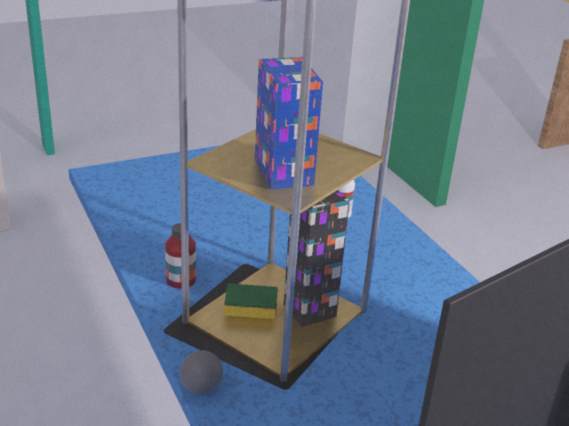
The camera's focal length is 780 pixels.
Width of the ball please. ~0.2 ft
Guess the length of the sponge @ (251,301). ~0.3 ft
Which is closest to the camera between the ball and the sponge @ (251,301)? the ball
Could you estimate how far the box @ (319,259) is from the camera? ~4.3 ft
